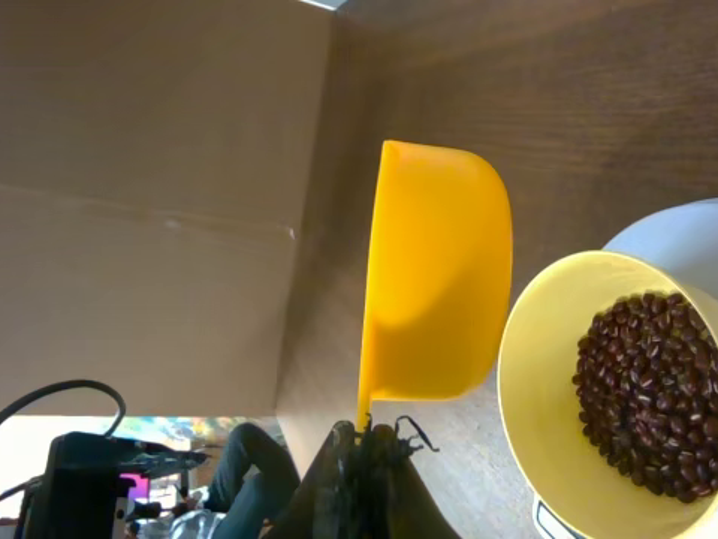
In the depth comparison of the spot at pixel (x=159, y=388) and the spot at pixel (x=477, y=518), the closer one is the spot at pixel (x=477, y=518).
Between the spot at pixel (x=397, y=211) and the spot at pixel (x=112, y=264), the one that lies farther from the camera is the spot at pixel (x=112, y=264).
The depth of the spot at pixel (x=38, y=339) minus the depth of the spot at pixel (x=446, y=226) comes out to 74.8 centimetres.
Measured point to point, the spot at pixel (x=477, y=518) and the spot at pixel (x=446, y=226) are 36.8 centimetres apart.
